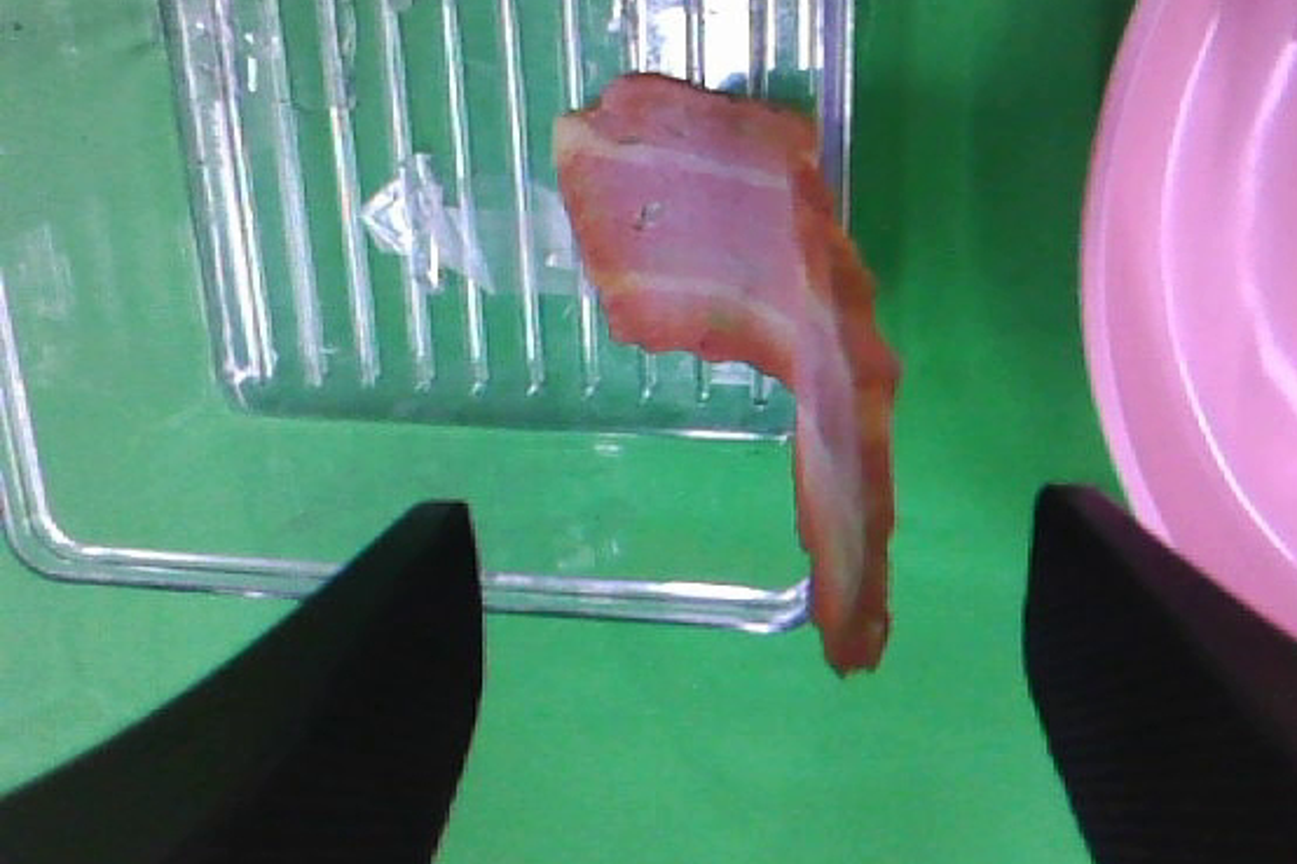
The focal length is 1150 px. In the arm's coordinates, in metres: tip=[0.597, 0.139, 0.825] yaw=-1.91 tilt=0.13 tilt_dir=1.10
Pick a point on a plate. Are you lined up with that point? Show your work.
Plate: pixel (1251, 111)
Where the gripper would land: (796, 311)
Gap right in the image ≈ 0.070 m
Gap up in the image ≈ 0.034 m
Image right, in the arm's axes = (cos(yaw), sin(yaw)) = (cos(-1.91), sin(-1.91)) = (-0.333, -0.943)
Image up, in the arm's axes = (-sin(yaw), cos(yaw)) = (0.943, -0.333)
Move = gap right × image right + gap up × image up = 0.070 × (-0.333, -0.943) + 0.034 × (0.943, -0.333) = (0.009, -0.077) m
Goal = tip + move = (0.597, 0.139) + (0.009, -0.077) = (0.606, 0.062) m
Length of the move = √(0.009² + (-0.077)²) = 0.078 m
Lined up (within 0.02 m)? 0.078 ≥ 0.02, so no
